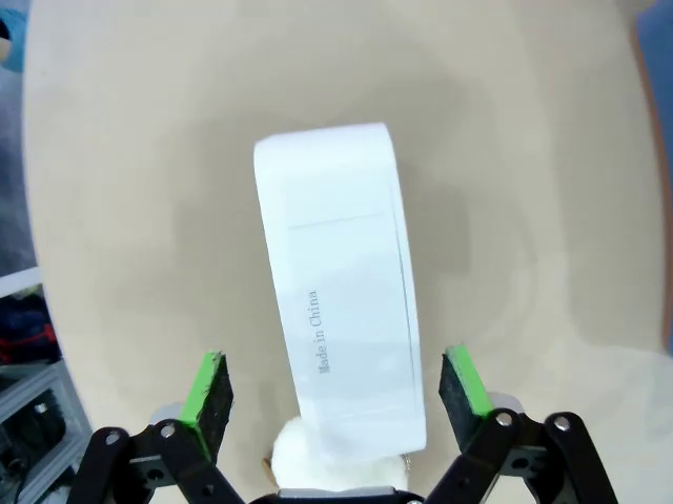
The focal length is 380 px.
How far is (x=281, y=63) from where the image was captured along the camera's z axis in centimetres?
18.1

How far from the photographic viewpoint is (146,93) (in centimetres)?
18.5

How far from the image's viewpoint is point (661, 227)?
0.614 feet

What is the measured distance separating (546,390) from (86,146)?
12.71 inches

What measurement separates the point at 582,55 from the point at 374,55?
13.0 centimetres

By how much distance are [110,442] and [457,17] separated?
24.2cm

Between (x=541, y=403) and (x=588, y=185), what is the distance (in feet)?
0.455

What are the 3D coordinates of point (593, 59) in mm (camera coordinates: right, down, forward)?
(158, -122, 173)

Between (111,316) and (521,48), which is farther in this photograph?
(111,316)

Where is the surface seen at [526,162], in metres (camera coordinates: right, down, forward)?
(0.103, -0.052, 0.185)

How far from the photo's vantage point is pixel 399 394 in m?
0.133

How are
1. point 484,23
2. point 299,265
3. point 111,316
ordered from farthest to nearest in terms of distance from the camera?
point 111,316 → point 484,23 → point 299,265

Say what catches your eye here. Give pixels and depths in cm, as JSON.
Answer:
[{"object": "tan table", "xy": [526, 158], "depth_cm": 18.5}]

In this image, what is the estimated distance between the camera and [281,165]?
122 millimetres

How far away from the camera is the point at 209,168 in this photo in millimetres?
191

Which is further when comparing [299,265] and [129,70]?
[129,70]

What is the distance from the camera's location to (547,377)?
20.5cm

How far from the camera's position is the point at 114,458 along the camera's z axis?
7.9 centimetres
